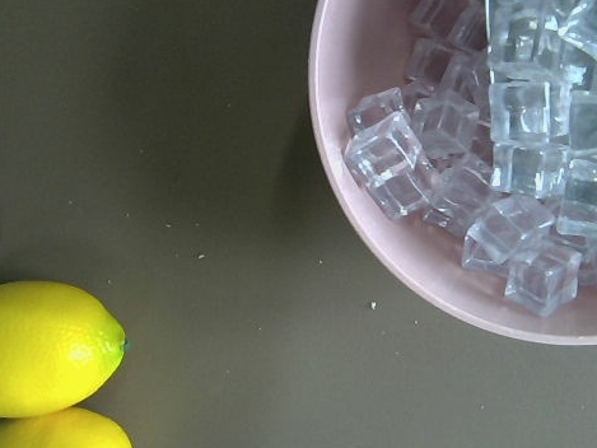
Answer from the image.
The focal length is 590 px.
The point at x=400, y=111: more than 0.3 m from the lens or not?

No.

